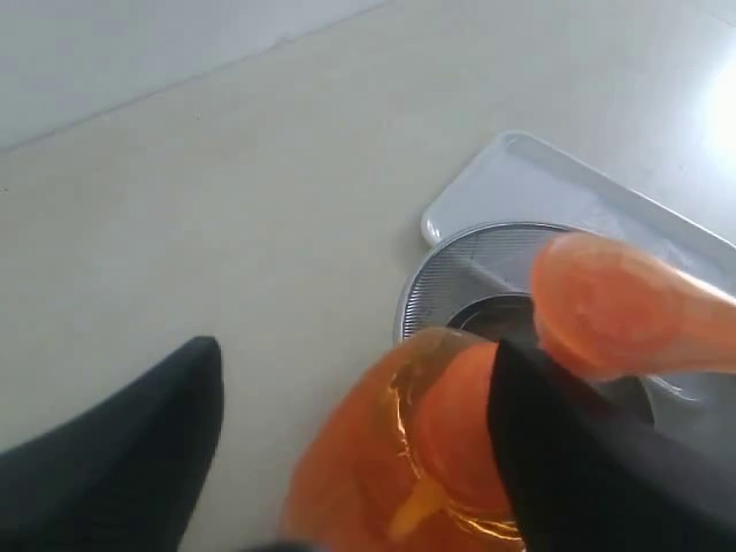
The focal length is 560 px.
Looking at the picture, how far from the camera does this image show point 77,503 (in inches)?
2.33

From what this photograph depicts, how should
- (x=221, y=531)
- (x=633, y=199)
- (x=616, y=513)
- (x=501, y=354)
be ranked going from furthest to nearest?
(x=633, y=199)
(x=221, y=531)
(x=501, y=354)
(x=616, y=513)

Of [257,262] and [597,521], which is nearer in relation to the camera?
[597,521]

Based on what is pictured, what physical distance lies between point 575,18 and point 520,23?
0.275 ft

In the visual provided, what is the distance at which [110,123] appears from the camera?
531 millimetres

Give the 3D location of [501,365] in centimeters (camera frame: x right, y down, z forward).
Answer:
(2.6, 2.2, 11.0)

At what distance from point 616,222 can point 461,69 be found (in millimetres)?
254

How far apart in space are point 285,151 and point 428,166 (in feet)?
0.450

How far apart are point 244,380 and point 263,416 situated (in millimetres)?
30

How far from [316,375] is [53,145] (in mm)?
320

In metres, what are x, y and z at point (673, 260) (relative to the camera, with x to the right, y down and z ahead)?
(0.272, 0.009, 0.506)

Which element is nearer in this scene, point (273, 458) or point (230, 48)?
point (273, 458)

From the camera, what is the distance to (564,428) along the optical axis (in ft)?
0.277

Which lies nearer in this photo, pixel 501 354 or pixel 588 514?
pixel 588 514

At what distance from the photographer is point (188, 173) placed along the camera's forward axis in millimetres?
504

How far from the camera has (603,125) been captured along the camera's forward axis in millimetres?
616

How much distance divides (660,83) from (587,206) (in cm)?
26.0

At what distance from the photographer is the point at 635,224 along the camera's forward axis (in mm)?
526

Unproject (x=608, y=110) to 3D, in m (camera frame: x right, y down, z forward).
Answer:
(0.270, -0.155, 0.634)

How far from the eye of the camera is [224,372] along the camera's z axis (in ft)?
1.282

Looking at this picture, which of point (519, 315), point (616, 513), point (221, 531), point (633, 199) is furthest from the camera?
point (633, 199)

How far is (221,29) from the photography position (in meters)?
0.565

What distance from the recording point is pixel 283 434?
1.209ft
